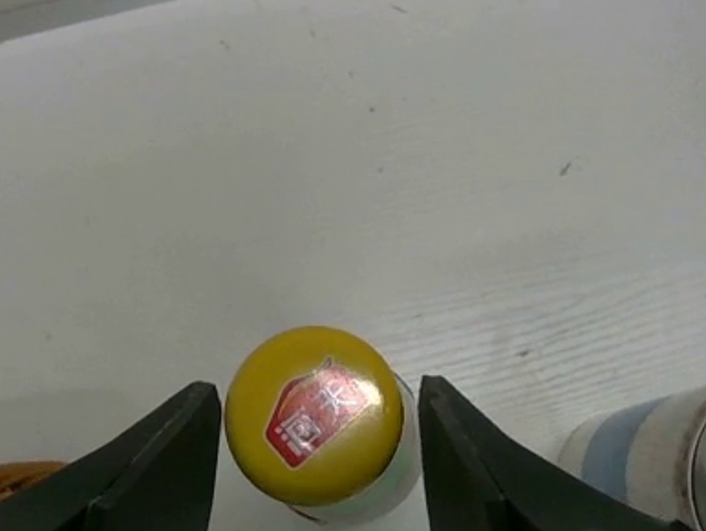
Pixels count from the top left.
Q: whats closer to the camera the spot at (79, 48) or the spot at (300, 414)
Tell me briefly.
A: The spot at (300, 414) is nearer.
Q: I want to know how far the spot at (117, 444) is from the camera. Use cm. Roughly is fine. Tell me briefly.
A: Around 11 cm.
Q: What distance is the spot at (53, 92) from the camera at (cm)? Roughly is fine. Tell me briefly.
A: 37 cm.
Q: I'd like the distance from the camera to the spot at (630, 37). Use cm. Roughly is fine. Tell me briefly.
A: Maybe 36 cm.
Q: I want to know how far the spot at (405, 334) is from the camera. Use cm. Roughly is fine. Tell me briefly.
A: Close to 32 cm.
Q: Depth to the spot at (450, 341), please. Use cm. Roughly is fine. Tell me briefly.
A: Depth: 32 cm.
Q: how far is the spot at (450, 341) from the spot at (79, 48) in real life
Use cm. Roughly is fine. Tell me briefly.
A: About 24 cm, straight-line.
